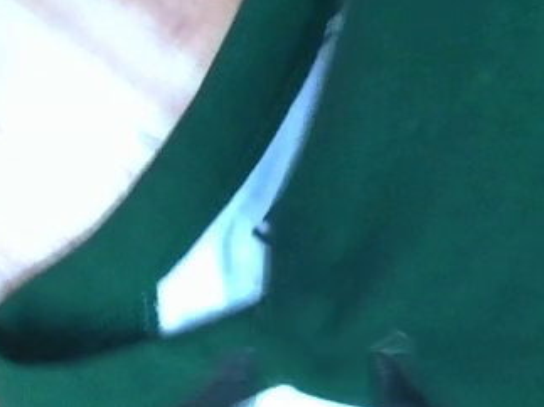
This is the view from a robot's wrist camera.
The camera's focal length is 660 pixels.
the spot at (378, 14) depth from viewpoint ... 172mm
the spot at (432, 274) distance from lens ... 184mm
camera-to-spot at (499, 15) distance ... 171mm
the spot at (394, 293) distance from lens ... 185mm
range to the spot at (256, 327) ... 189mm
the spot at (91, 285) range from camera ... 188mm
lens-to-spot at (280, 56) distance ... 176mm
